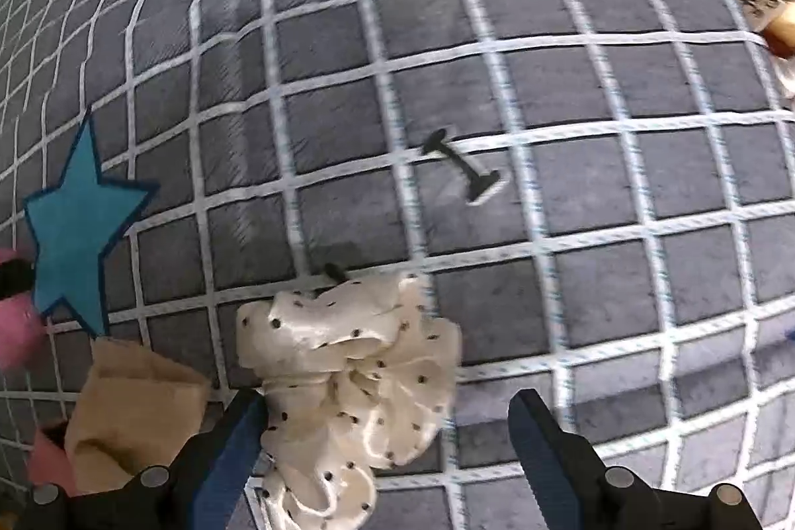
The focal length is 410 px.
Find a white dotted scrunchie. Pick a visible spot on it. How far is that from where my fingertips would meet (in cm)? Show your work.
Where the fingertips would meet: pixel (391, 398), depth ≈ 12.9 cm
White dotted scrunchie: pixel (358, 374), depth ≈ 10.7 cm
Forward = object depth - fingertip depth = 10.7 - 12.9 = -2.2 cm
Right of the fingertips ≈ -0.9 cm
Down from the fingertips ≈ -1.3 cm
Straight-line distance = sqrt(forward^2 + right^2 + down^2) = sqrt((-2.2)^2 + (-0.9)^2 + (-1.3)^2) = 2.7 cm
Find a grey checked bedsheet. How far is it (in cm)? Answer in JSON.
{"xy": [270, 60], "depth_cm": 12.2}
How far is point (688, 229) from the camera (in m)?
0.093
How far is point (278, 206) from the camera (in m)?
0.122
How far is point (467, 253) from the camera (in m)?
0.109
